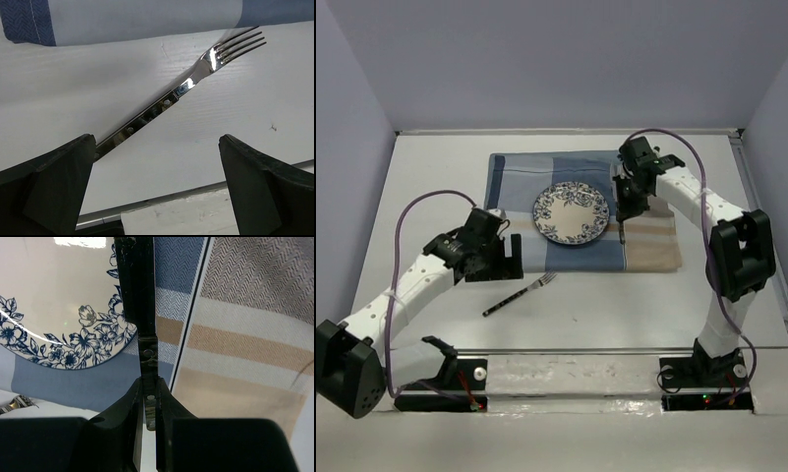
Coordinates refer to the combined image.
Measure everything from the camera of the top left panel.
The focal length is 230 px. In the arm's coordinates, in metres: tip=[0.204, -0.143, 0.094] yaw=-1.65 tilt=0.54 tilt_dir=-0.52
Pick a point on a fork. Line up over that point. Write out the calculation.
Fork: pixel (176, 90)
Going straight down, the gripper lands at: (139, 95)
Error right in the image ≈ 0.036 m
Error up in the image ≈ 0.004 m
Image right, in the arm's axes = (cos(yaw), sin(yaw)) = (cos(-1.65), sin(-1.65)) = (-0.079, -0.997)
Image up, in the arm's axes = (-sin(yaw), cos(yaw)) = (0.997, -0.079)
Move = error right × image right + error up × image up = 0.036 × (-0.079, -0.997) + 0.004 × (0.997, -0.079) = (0.001, -0.036) m
Goal = tip + move = (0.204, -0.143) + (0.001, -0.036) = (0.205, -0.179) m
Distance to move = √(0.001² + (-0.036)²) = 0.036 m
Lined up before the move (within 0.02 m)? 0.036 ≥ 0.02, so no
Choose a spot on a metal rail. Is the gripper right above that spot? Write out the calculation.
Metal rail: pixel (170, 198)
Going straight down, the gripper lands at: (139, 95)
Error right in the image ≈ 0.033 m
Error up in the image ≈ -0.149 m
Image right, in the arm's axes = (cos(yaw), sin(yaw)) = (cos(-1.65), sin(-1.65)) = (-0.079, -0.997)
Image up, in the arm's axes = (-sin(yaw), cos(yaw)) = (0.997, -0.079)
Move = error right × image right + error up × image up = 0.033 × (-0.079, -0.997) + (-0.149) × (0.997, -0.079) = (-0.151, -0.021) m
Goal = tip + move = (0.204, -0.143) + (-0.151, -0.021) = (0.053, -0.164) m
Distance to move = √((-0.151)² + (-0.021)²) = 0.152 m
Lined up (within 0.02 m)? 0.152 ≥ 0.02, so no
